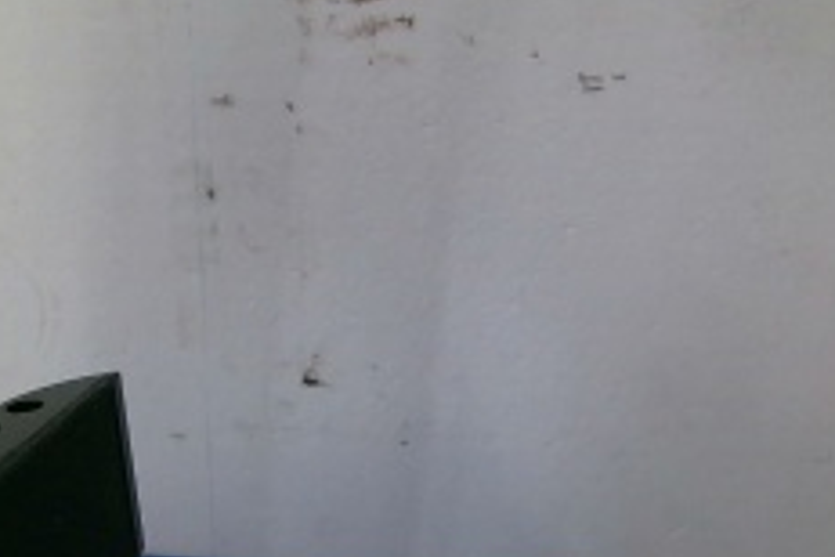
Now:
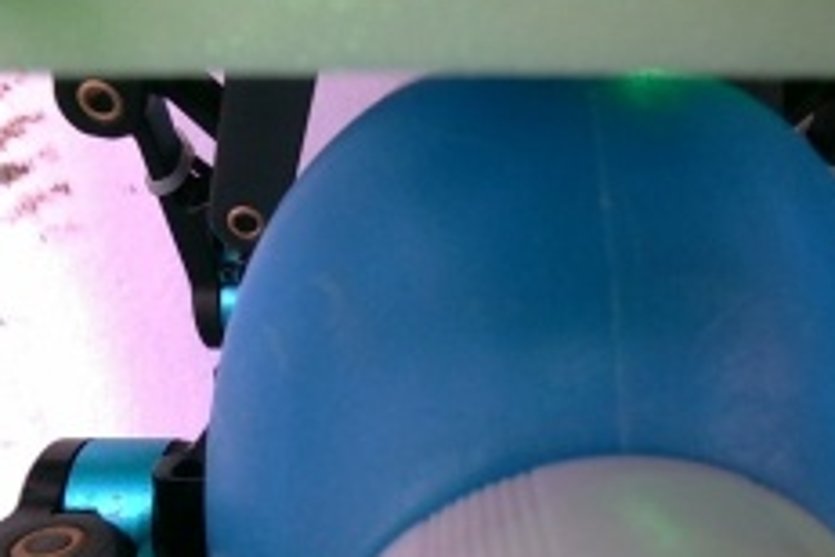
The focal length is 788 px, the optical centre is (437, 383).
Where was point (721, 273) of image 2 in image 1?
out of view
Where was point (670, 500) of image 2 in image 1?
out of view
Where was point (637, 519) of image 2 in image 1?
out of view
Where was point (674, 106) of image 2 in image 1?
out of view
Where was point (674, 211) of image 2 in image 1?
out of view
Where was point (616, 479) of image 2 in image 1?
out of view
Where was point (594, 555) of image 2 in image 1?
out of view
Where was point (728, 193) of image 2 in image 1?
out of view
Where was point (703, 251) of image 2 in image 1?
out of view
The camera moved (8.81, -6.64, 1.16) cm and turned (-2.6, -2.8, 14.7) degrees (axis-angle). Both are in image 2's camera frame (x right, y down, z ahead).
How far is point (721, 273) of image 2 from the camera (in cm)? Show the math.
Same point in image 1: out of view, so can't triangulate
Depth by eye ~ 7.9 cm
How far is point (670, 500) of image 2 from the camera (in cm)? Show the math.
Same point in image 1: out of view, so can't triangulate
Depth by eye ~ 6.7 cm
